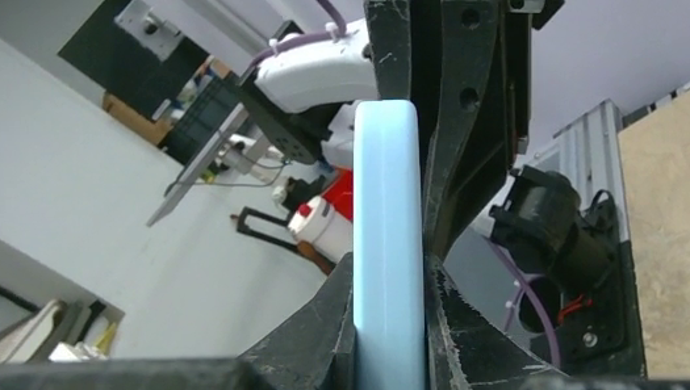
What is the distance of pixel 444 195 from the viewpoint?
24.2 cm

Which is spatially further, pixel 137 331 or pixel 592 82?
pixel 137 331

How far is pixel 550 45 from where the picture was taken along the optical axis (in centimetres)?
74.3

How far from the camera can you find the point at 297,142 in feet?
1.917

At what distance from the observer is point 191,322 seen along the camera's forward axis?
8.938 ft

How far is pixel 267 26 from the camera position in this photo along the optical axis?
96.1 cm

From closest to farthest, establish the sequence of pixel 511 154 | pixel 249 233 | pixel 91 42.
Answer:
pixel 511 154 < pixel 91 42 < pixel 249 233

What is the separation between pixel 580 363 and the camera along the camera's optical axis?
1.763 feet

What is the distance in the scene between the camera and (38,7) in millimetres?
3230

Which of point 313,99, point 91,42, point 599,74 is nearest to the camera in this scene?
point 313,99

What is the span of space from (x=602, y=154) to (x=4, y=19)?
3.280 metres

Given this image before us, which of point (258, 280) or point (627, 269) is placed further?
point (258, 280)

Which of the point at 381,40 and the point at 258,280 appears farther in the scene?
the point at 258,280

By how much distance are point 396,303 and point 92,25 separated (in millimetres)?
1254

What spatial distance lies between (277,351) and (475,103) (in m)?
0.178

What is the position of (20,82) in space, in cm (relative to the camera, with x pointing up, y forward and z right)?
(54.7, 288.9, -155.9)

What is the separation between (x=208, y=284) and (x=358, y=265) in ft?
9.446

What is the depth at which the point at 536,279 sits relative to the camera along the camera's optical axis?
0.632 metres

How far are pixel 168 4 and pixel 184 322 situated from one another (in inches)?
75.36

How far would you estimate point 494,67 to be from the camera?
244 millimetres

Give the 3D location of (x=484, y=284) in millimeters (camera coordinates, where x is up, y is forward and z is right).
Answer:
(-121, 764, 190)

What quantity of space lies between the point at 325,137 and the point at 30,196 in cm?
248.4

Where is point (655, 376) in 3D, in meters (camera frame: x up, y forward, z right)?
(-0.157, 0.469, 0.268)
